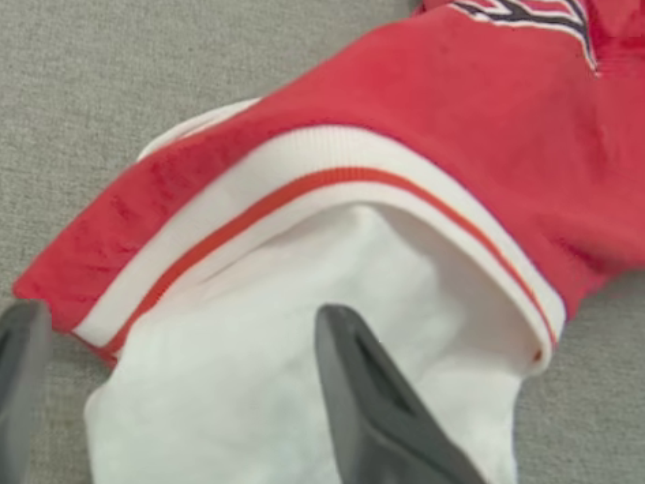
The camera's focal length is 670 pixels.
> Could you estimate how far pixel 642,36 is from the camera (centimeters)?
35.4 cm.
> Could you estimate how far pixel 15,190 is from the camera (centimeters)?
18.4 cm.
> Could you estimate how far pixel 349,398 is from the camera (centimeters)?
9.0 cm.
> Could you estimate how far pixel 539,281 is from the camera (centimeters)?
16.7 cm.
